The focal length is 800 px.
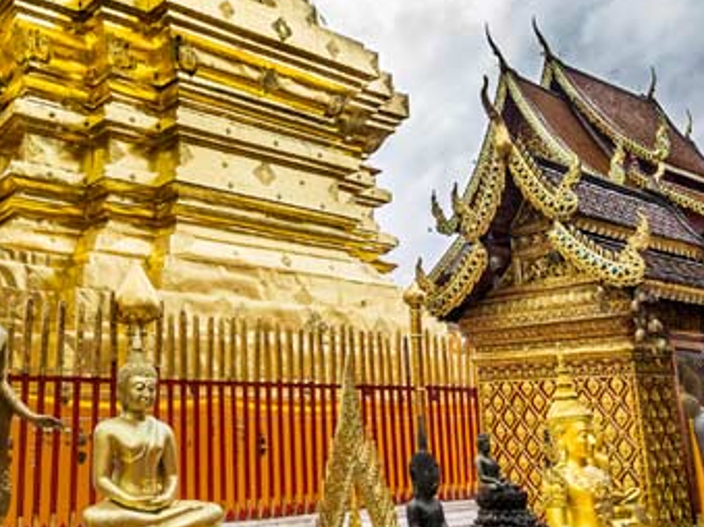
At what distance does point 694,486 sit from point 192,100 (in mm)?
5004

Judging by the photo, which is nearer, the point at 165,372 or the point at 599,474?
the point at 599,474

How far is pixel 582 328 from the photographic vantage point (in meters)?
6.67

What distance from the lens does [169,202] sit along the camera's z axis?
21.3ft

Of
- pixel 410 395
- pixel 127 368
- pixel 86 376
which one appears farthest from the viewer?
pixel 410 395

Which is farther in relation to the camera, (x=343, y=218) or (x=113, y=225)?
(x=343, y=218)

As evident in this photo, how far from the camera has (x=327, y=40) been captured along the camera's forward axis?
26.8 feet

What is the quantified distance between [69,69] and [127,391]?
4.55m

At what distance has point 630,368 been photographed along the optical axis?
6.39 meters

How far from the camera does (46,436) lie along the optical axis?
4189 millimetres

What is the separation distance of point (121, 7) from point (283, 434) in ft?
13.5

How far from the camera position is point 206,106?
6964 millimetres

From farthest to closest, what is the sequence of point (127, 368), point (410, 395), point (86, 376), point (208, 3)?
point (208, 3) → point (410, 395) → point (86, 376) → point (127, 368)

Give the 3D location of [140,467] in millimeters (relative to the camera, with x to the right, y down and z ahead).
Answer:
(-842, 805, 3104)

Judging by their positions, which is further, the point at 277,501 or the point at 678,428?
the point at 678,428

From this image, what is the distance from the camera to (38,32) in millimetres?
6588

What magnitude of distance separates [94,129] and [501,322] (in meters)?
3.88

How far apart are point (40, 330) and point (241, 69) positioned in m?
3.77

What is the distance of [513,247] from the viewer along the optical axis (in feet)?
23.8

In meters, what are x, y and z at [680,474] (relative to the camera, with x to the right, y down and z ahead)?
(2.37, 1.55, 6.58)

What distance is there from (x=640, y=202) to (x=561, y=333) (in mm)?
2512

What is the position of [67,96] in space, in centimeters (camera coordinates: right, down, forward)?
(-251, -148, 669)

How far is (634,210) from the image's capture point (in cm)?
823
